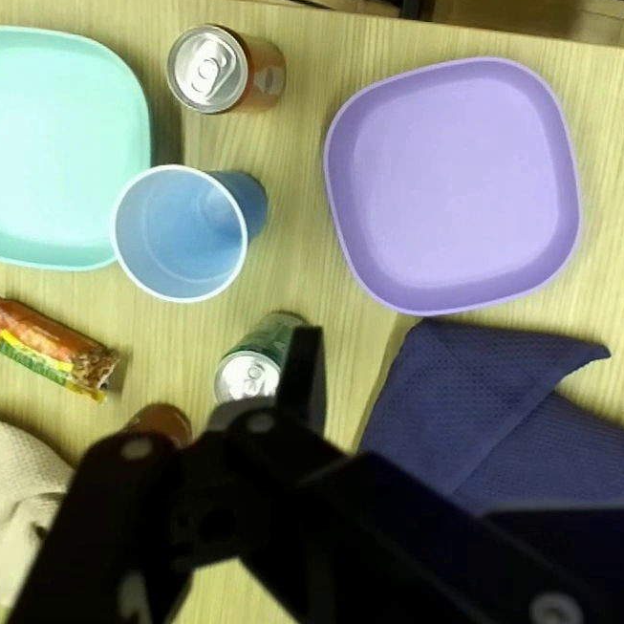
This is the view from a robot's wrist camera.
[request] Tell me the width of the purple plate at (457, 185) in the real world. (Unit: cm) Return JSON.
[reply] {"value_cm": 18.4}
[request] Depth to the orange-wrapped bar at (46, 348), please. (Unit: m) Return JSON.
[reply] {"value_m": 0.586}
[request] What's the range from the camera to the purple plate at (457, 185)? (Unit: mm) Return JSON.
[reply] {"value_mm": 547}
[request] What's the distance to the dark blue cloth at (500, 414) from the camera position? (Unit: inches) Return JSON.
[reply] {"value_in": 21.5}
